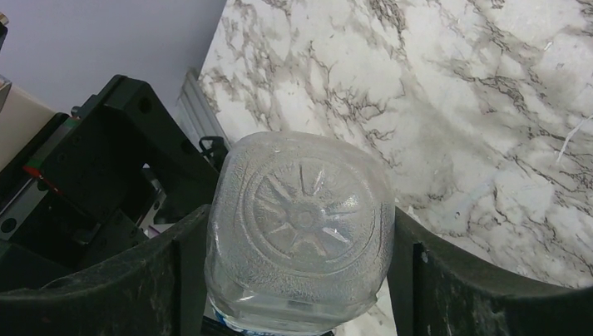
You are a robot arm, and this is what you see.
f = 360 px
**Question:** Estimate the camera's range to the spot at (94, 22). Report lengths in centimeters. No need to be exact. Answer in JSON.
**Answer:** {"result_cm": 59}

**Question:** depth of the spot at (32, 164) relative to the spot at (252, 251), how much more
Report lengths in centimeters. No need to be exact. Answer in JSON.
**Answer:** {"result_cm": 3}

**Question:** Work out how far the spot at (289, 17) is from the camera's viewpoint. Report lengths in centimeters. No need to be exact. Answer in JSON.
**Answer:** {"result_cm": 47}

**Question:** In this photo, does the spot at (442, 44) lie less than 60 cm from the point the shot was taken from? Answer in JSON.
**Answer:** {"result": true}

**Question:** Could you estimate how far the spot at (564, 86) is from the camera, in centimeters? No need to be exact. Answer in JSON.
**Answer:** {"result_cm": 23}

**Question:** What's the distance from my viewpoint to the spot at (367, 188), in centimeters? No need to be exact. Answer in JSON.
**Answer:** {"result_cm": 13}

